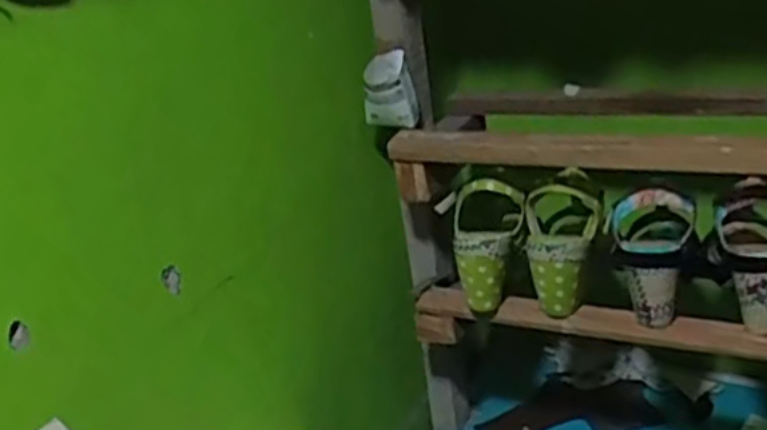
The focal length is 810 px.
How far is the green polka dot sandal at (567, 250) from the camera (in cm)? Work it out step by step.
Edge pixels: (578, 187), (546, 314)
Real span ~ 13.8 cm
Span in pixels = sqrt((578 - 546)**2 + (314 - 187)**2) = 131 px
Depth = focal length * real span / span in pixels = 810 * 13.8 / 131 = 85.3 cm
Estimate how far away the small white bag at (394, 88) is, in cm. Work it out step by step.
Edge pixels: (393, 49), (393, 127)
Real span ~ 8.7 cm
Span in pixels = 127 - 49 = 78 px
Depth = focal length * real span / span in pixels = 810 * 8.7 / 78 = 90.3 cm
